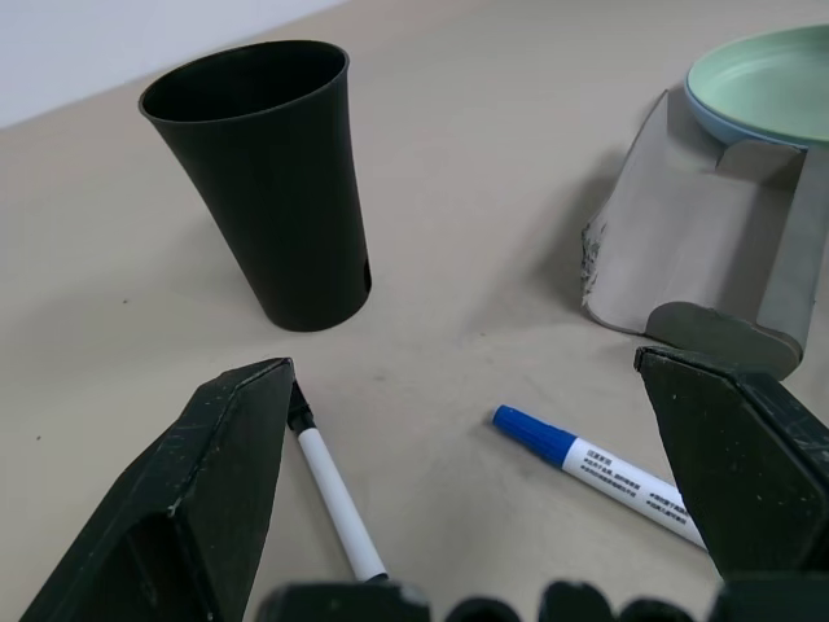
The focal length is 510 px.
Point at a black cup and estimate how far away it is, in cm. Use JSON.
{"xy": [271, 175], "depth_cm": 17.0}
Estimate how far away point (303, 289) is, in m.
0.210
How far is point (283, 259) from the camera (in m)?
0.197
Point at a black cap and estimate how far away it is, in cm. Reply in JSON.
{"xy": [301, 414], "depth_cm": 18.7}
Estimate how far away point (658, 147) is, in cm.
26.8
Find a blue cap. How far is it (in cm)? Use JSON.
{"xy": [534, 434], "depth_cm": 17.1}
